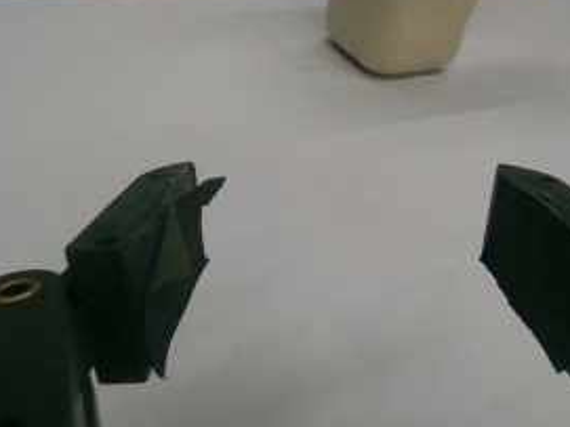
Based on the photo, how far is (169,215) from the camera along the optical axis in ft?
0.304

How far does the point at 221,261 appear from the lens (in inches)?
7.28

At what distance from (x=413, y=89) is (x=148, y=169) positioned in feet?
0.617

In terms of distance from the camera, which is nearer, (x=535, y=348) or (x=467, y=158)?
(x=535, y=348)

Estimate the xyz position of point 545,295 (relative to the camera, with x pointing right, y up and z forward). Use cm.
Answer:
(5.1, -1.6, 8.5)

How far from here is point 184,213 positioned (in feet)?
0.332

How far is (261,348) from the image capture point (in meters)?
0.158

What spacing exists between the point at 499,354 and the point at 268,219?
10.9 cm

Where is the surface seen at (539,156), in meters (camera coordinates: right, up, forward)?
(0.155, 0.035, 0.266)

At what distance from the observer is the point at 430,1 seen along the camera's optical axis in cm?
27.6

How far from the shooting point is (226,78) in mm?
292

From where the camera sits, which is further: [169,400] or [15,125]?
[15,125]

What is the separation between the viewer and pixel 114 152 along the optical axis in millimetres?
228

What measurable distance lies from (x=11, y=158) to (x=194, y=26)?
17.9cm

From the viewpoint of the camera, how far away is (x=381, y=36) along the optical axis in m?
0.291

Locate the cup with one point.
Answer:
(406, 15)

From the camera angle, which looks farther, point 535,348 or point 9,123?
point 9,123

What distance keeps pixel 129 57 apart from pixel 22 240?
0.158 meters
